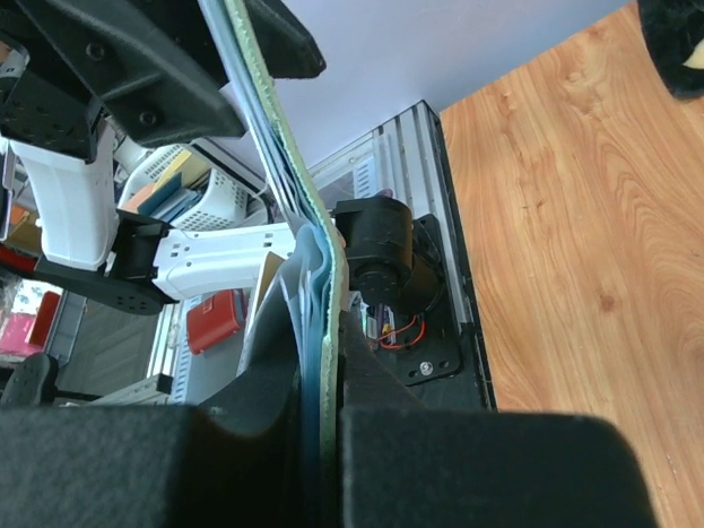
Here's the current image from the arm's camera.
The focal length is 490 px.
Q: How far away from the viewer does pixel (314, 274) sit? [centimetres] Format: JSON
A: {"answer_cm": 9.2}
Q: At what distance from the camera does pixel (532, 258) appear? [centimetres] Format: JSON
A: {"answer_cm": 47.9}
Q: Estimate the camera's range to pixel (154, 322). [centimetres] Format: JSON
A: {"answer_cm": 253.6}
Q: From where this photo was taken, how far away is pixel (7, 392)? [centimetres] Format: JSON
A: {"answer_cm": 174.1}
Q: Could you estimate how far pixel (214, 276) is from the camera? [centimetres] Format: JSON
A: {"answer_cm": 47.1}
Q: Say which is more distant from the camera: pixel (228, 470) or pixel (274, 37). Format: JSON
A: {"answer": "pixel (274, 37)"}
Q: What is the true 3D distance from pixel (228, 470) to pixel (154, 322)? [centimetres] Format: JSON
A: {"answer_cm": 270.9}
